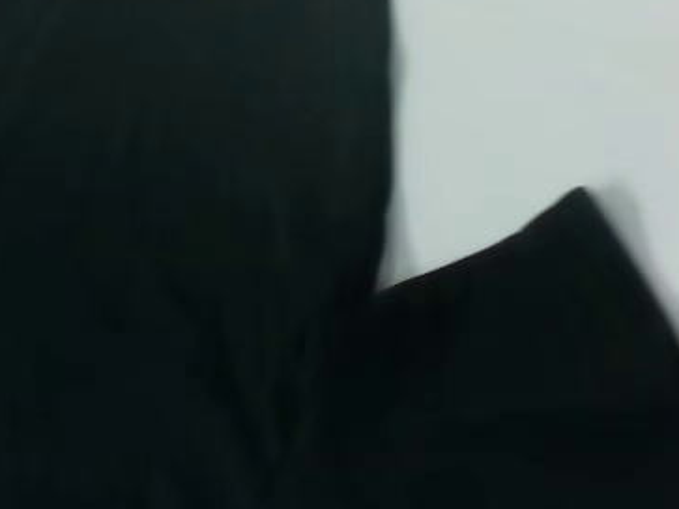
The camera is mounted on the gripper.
farther target (pixel (569, 438), pixel (204, 227)) ... pixel (204, 227)
farther target (the sleeve at (548, 446), pixel (171, 0)) ... pixel (171, 0)
farther target (pixel (629, 242), pixel (219, 457)) ... pixel (219, 457)
pixel (498, 309) depth ... 0.28 metres
pixel (620, 43) z distance from camera ... 0.29 metres
